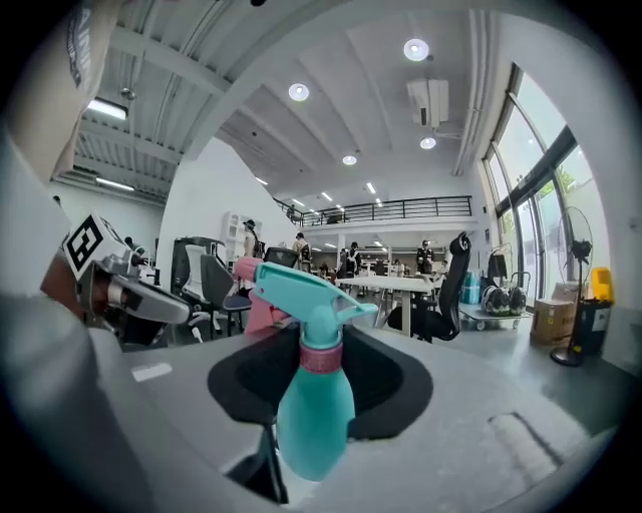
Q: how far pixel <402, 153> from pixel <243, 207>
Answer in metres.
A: 6.215 metres
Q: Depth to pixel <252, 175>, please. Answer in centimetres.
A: 367.7 centimetres
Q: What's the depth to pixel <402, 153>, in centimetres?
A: 506.7 centimetres
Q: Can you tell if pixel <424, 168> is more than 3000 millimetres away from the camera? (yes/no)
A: yes
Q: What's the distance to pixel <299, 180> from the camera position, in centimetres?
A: 747.7 centimetres
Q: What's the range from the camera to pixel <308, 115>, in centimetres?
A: 408.4 centimetres
